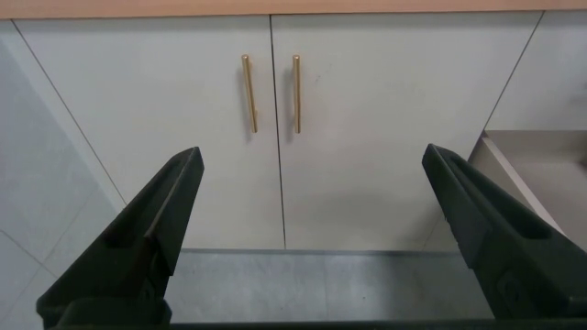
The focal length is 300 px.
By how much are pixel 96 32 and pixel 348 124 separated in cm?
45.2

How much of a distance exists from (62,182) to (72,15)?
33.4cm

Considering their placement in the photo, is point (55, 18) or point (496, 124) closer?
point (55, 18)

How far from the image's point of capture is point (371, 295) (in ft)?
3.023

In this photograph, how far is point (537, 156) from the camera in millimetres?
785

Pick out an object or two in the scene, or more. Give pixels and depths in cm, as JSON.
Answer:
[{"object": "cabinet doors", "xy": [271, 119], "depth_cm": 58.0}]

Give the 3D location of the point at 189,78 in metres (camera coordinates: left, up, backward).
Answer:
(0.179, 0.156, -0.519)

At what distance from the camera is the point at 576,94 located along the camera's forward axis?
1.774 feet

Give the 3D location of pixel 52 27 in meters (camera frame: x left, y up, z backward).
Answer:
(0.372, 0.217, -0.460)

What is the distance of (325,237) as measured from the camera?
34.32 inches

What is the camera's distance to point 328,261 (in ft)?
3.322

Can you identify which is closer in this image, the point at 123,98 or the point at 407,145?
the point at 123,98

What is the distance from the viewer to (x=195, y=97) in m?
0.545

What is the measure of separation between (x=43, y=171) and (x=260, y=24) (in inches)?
19.22

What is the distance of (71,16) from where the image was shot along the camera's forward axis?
44.2cm

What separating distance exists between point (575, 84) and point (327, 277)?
0.775 meters

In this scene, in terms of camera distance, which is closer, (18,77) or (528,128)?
(18,77)

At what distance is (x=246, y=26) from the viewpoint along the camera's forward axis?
1.499 feet
